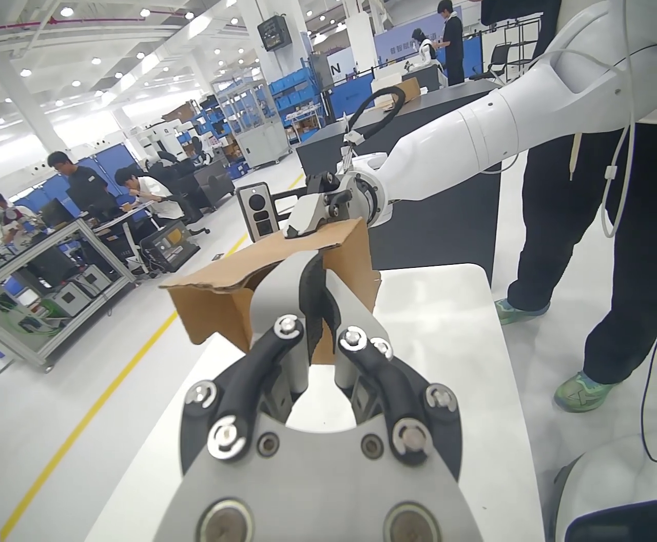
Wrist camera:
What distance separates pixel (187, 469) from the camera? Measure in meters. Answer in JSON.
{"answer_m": 0.054}
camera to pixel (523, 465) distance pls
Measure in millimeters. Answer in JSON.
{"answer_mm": 246}
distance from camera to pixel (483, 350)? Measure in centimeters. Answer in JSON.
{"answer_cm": 35.9}
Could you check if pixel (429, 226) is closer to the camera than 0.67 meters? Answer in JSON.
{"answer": false}
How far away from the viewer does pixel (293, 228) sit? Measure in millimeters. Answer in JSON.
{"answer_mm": 169}
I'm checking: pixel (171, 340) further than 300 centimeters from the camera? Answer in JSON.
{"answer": false}
